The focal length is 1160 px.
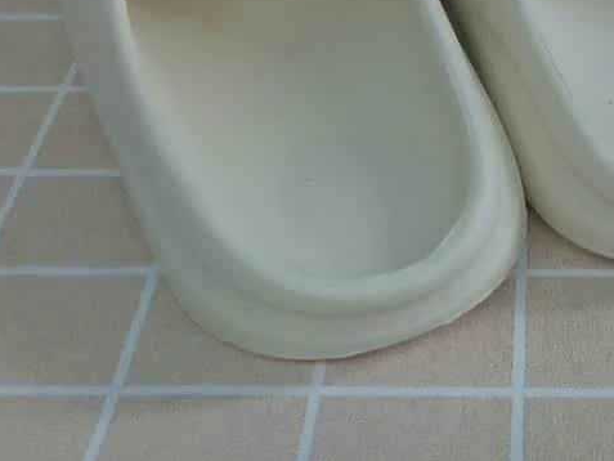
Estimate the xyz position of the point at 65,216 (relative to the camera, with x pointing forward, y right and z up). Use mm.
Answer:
(339, -67, 4)

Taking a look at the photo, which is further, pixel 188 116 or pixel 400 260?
pixel 188 116

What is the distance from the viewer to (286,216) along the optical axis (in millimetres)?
299

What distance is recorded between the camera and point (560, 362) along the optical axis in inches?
10.78

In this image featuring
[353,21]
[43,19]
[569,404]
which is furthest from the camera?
[43,19]

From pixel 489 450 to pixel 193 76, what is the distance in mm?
146

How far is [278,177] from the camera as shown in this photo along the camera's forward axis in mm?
311

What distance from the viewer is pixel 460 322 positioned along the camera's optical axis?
0.288 metres

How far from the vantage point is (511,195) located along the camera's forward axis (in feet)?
0.949

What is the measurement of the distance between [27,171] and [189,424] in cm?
11.4

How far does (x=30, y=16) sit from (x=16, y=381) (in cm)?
16.6

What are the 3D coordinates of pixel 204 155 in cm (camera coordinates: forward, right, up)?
(30.9, -2.6, 2.0)

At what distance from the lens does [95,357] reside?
29.7 centimetres

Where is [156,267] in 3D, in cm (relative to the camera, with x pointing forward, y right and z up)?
(31.8, -4.0, -1.0)

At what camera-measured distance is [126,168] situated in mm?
311

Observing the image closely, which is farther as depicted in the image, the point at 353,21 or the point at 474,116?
the point at 353,21

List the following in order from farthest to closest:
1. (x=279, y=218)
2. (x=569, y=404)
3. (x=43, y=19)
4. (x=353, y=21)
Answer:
(x=43, y=19) > (x=353, y=21) > (x=279, y=218) > (x=569, y=404)

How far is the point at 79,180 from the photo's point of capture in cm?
34.9

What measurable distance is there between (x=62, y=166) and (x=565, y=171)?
5.97 inches

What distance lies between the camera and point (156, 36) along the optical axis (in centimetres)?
35.5

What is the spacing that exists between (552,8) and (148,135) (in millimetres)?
131

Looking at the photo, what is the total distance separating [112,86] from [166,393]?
83mm

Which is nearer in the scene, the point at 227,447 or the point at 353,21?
the point at 227,447
